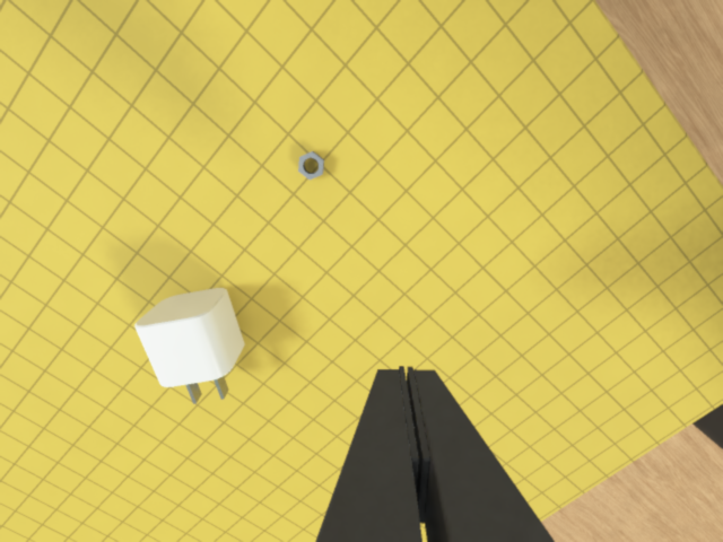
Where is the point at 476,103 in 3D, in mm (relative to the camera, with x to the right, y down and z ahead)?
(45, -66, 145)

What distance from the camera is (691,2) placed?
0.691 meters

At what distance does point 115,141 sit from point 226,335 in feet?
0.294

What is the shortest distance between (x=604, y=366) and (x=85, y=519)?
1.007 ft

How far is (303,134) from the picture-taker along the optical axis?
0.148 m

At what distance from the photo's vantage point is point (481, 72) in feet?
0.463

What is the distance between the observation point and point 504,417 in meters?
0.198

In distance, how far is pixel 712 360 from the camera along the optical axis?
18.8cm

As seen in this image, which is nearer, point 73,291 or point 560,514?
point 73,291

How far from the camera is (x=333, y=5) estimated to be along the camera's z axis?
0.133 m

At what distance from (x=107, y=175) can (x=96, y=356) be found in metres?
0.090

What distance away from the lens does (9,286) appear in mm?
168

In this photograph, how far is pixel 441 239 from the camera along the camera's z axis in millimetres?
164

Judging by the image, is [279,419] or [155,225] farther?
[279,419]

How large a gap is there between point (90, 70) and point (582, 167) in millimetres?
197

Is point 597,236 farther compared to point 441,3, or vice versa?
point 597,236

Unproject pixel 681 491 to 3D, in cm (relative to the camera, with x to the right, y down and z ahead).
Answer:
(98.2, 67.7, 112.9)
